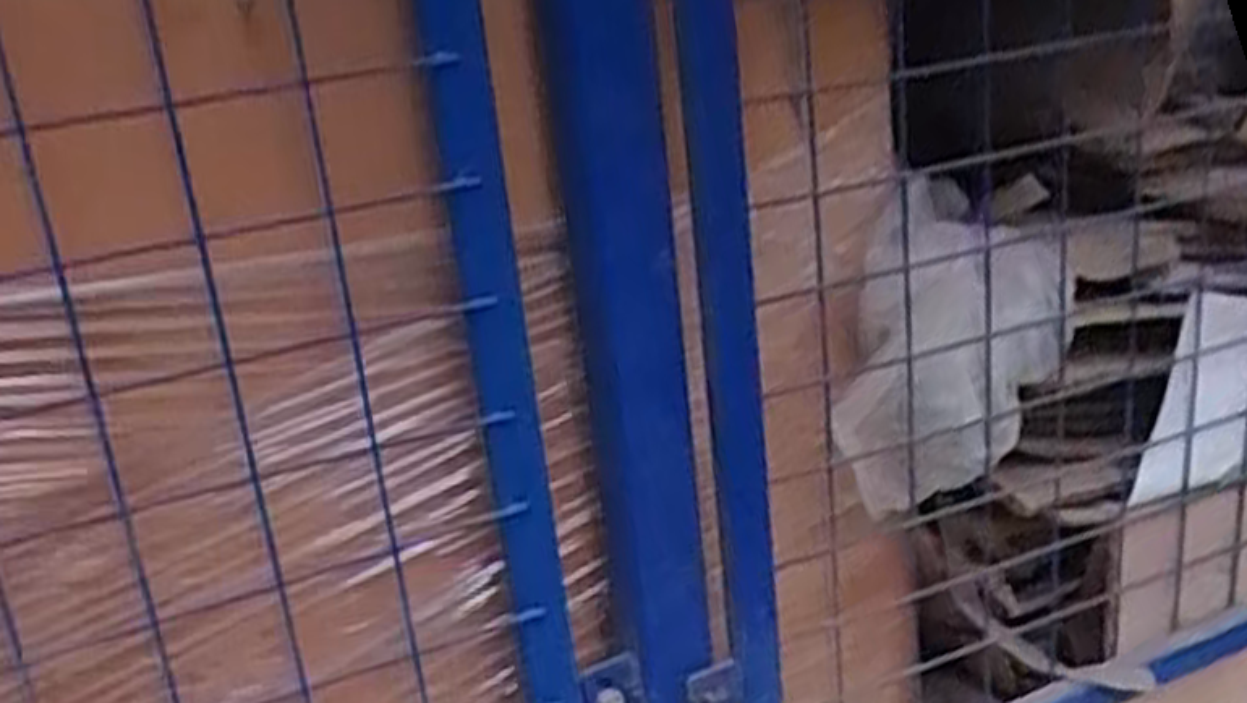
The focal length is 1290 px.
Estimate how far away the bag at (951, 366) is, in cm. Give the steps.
Edge pixels: (954, 184), (878, 521)
Actual size ≈ 24.6 cm
Size in the image = sqrt((954 - 878)^2 + (521 - 184)^2) = 345 px
Depth = focal length * actual size / size in the image = 1290 * 24.6 / 345 = 92.0 cm
